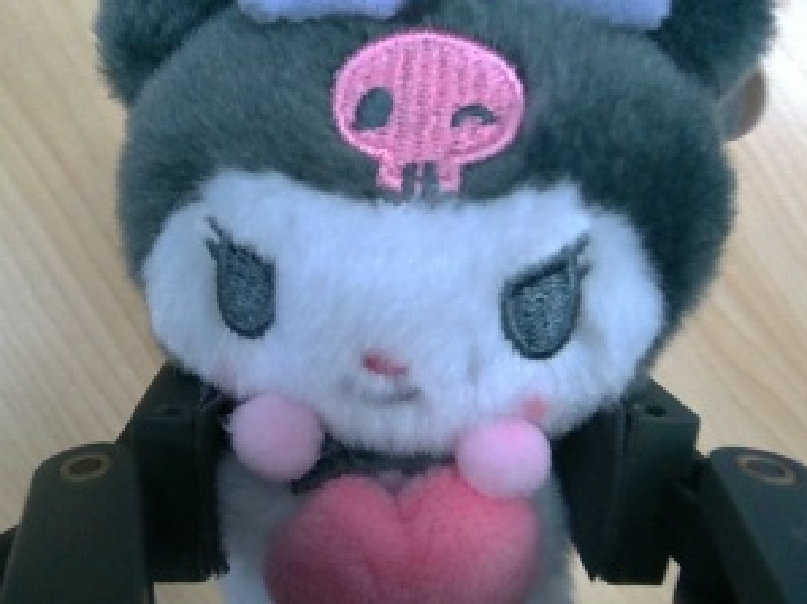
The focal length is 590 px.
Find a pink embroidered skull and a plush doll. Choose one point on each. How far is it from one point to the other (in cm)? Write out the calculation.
Pink embroidered skull: pixel (426, 88), depth ≈ 6.2 cm
Plush doll: pixel (426, 196), depth ≈ 6.4 cm
Offset across the image ≈ 1.1 cm
Depth offset = 6.4 - 6.2 = 0.2 cm
Straight-line distance = √(offset across the image² + depth offset²) = √(1.1² + 0.2²) = 1.1 cm
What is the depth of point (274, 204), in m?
0.066
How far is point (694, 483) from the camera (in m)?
0.073
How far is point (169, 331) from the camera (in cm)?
7.5
